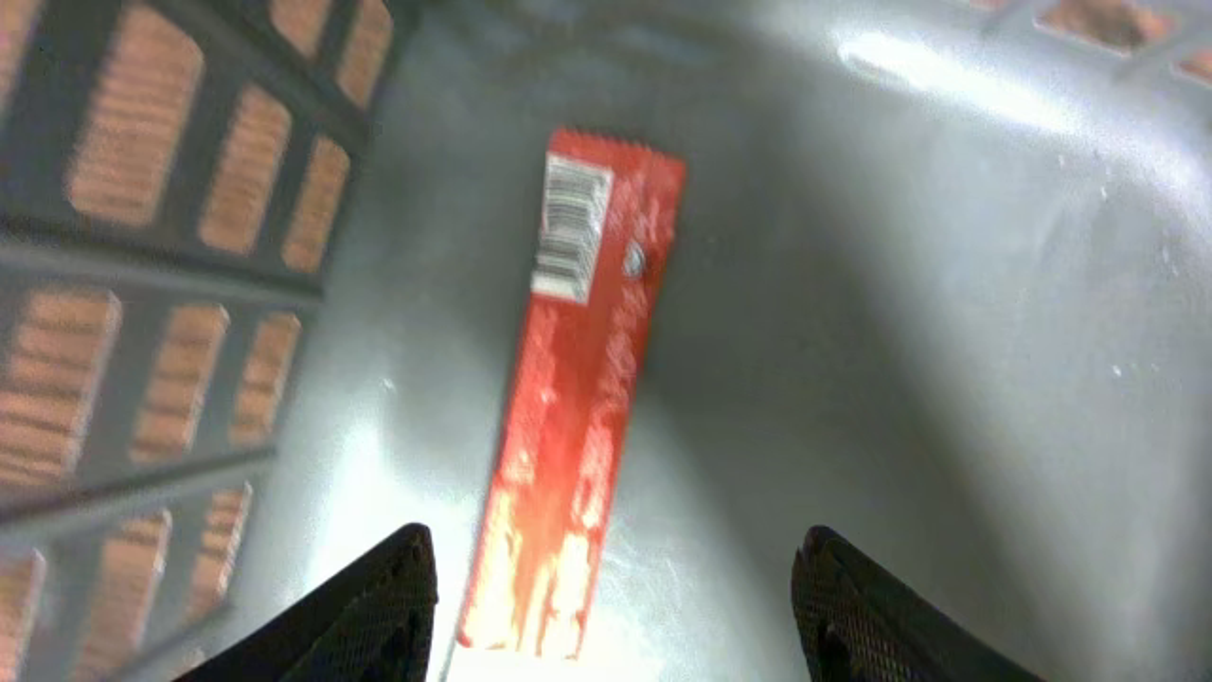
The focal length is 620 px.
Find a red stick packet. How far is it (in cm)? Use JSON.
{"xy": [616, 182], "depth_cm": 15.1}
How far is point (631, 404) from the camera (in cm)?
15.2
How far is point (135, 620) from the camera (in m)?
0.103
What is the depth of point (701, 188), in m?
0.155
